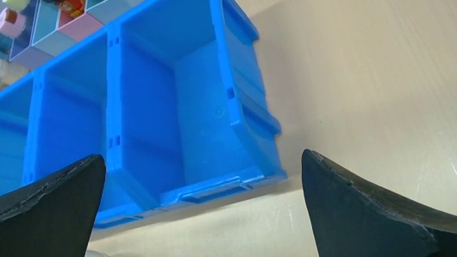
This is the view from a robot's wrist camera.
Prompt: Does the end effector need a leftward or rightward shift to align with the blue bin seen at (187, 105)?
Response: Pretty sure it's left.

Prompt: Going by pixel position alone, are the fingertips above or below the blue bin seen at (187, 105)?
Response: The fingertips appear below the blue bin seen at (187, 105) in the image.

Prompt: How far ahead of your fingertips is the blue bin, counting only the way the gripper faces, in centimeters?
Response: 23.2cm in the pointing direction.

